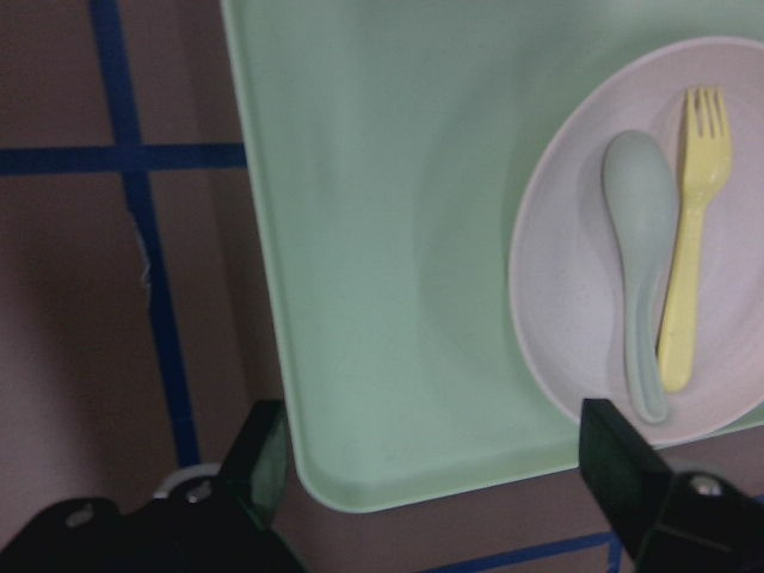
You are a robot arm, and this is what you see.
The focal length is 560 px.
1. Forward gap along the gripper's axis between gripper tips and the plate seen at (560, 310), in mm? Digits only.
124
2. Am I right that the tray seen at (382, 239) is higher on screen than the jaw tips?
Yes.
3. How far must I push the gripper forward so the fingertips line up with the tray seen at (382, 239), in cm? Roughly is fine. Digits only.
10
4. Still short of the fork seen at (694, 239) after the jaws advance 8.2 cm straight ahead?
Yes.
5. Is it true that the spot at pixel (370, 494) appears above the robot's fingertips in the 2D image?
No.
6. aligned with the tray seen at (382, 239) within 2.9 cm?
No.
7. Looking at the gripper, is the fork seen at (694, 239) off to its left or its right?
right
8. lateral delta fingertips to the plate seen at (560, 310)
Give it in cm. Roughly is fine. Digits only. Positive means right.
7
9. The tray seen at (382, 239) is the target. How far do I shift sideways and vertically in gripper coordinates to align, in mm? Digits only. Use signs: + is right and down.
[-18, -39]
